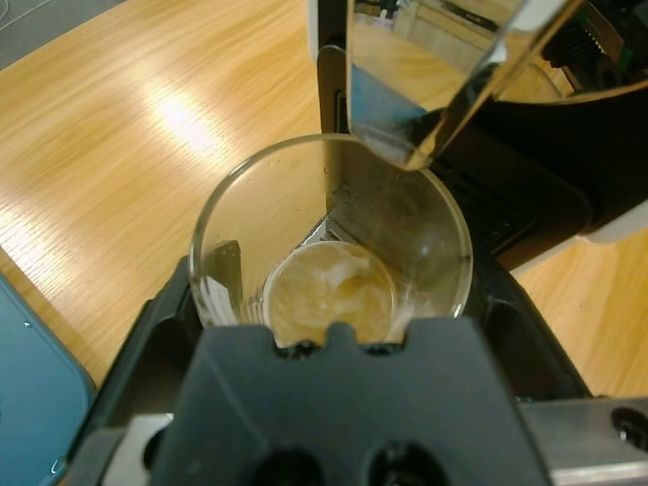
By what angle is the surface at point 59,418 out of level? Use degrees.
1
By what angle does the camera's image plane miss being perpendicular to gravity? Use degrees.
26
